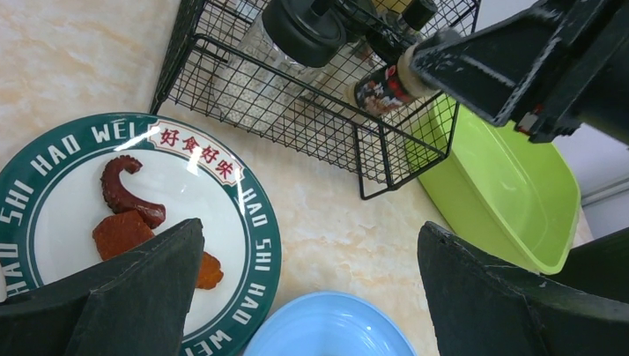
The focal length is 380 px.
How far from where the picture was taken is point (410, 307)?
412 mm

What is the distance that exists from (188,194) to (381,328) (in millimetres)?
209

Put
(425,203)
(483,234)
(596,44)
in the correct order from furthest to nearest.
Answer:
(425,203)
(483,234)
(596,44)

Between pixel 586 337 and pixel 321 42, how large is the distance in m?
0.25

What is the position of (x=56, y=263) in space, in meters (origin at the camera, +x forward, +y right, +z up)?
(0.236, -0.164, -0.054)

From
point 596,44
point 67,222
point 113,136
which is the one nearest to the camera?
point 596,44

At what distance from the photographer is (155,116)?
12.08 inches

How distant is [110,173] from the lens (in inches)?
10.67

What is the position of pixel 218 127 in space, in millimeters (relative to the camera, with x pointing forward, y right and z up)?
(370, -94, 49)

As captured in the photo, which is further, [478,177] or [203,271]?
[478,177]

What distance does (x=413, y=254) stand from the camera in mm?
455

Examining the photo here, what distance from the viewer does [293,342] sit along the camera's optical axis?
0.30 metres

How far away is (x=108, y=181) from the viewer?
0.27 meters

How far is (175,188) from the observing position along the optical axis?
0.31 m

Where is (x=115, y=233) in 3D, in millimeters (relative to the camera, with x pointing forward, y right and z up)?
(248, -132, -37)

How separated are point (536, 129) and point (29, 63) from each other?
36.1 centimetres

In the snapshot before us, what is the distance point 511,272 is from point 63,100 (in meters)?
0.33

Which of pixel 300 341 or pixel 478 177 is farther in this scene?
pixel 478 177

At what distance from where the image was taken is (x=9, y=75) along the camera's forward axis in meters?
0.28

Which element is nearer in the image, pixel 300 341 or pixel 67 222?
pixel 67 222

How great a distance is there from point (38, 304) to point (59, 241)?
0.21 metres

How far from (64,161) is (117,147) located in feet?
0.13

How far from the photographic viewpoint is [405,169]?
0.52m
